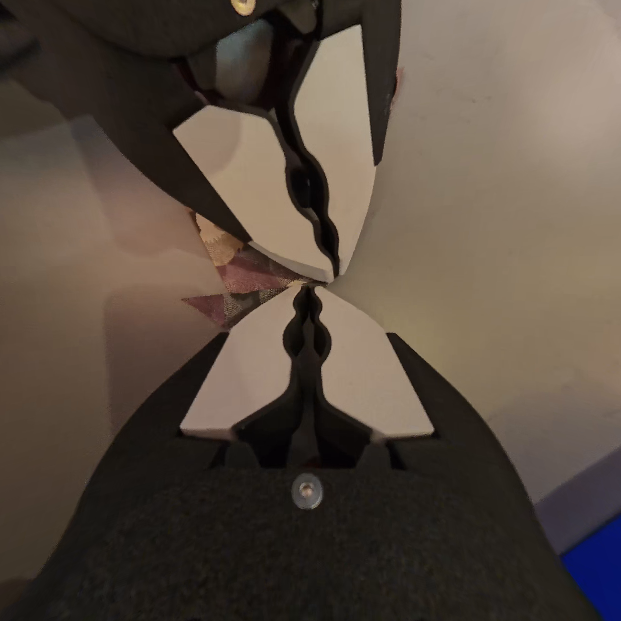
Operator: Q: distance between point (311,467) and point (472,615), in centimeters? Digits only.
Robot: 11.3
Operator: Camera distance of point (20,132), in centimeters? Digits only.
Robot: 14.0
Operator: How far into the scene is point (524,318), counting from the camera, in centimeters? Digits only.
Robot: 15.5
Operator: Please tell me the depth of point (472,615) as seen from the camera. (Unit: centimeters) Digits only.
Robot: 3.7
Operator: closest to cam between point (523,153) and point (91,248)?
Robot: point (91,248)
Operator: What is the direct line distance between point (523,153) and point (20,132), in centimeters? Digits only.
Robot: 29.0
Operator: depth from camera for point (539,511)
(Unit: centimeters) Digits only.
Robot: 14.8
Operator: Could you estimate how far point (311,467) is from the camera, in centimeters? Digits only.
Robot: 14.0
